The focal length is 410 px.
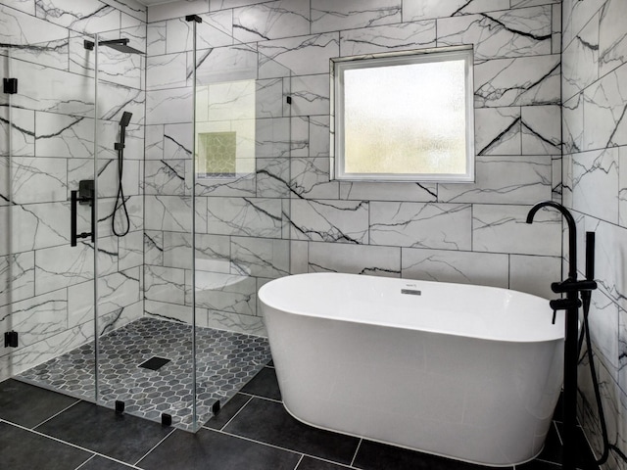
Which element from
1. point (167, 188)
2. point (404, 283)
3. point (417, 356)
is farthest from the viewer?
point (404, 283)

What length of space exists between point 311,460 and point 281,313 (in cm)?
68

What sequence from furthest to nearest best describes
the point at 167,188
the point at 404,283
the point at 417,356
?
1. the point at 404,283
2. the point at 167,188
3. the point at 417,356

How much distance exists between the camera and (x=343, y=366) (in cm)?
196

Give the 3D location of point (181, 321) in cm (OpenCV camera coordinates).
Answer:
(-74, 49, 230)

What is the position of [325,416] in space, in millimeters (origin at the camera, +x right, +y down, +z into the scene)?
(63, 932, 2102)

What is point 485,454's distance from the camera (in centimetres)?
185

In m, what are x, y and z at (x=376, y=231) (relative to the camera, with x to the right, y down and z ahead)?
(0.46, -0.02, 2.96)

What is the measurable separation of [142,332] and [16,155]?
1.35 metres

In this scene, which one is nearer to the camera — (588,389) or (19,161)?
(588,389)

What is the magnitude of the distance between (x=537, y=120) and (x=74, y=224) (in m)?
2.88

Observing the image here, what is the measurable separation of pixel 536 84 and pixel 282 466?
2.60 meters

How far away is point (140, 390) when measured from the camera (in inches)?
93.0

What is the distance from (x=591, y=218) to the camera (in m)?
1.99

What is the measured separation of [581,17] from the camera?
2.09 m

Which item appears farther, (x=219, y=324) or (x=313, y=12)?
(x=313, y=12)

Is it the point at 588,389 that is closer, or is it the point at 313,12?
the point at 588,389

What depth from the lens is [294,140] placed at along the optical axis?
314cm

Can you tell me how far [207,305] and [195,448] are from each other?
70 cm

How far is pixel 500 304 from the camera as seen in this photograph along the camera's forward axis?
2486 millimetres

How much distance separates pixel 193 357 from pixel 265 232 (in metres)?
0.99

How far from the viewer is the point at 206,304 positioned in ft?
7.41

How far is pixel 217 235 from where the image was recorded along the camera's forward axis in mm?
2361
